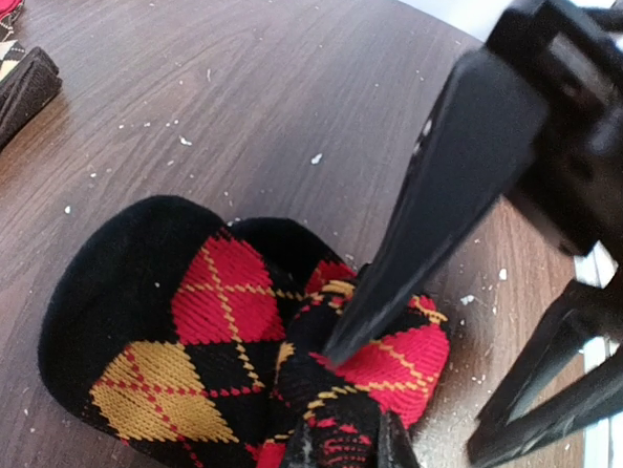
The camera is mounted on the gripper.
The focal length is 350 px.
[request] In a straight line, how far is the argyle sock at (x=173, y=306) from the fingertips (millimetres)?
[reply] 64mm
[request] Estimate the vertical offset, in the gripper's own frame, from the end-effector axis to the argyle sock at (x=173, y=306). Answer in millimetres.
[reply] up 28mm
